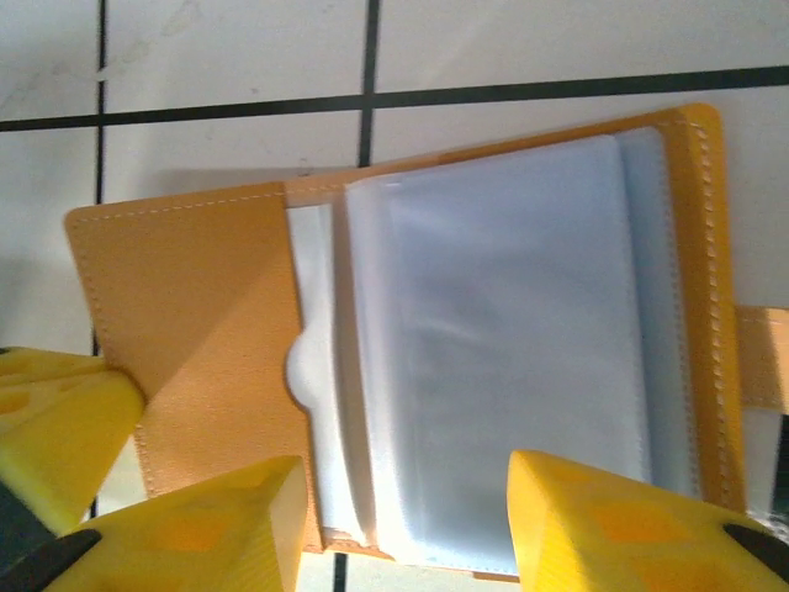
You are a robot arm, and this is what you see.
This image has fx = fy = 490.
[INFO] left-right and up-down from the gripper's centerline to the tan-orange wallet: Left: 6.0 cm and up: 1.9 cm
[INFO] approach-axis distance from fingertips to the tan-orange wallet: 5.7 cm
